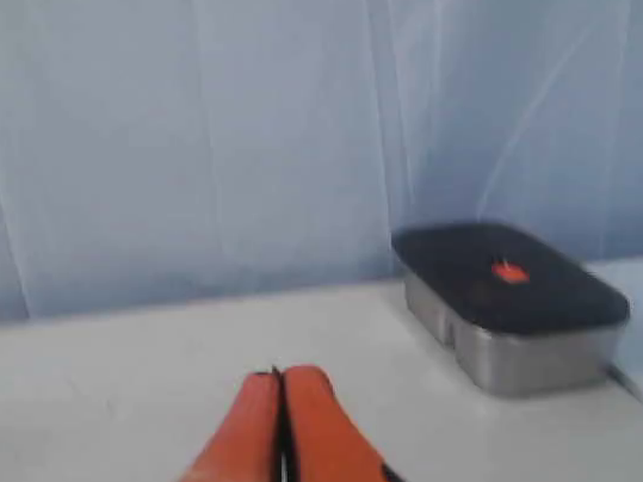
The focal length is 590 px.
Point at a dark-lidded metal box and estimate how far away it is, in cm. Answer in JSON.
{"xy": [508, 304], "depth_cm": 51.0}
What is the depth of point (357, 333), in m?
0.63
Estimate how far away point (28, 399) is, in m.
0.55
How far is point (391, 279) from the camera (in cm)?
78.8
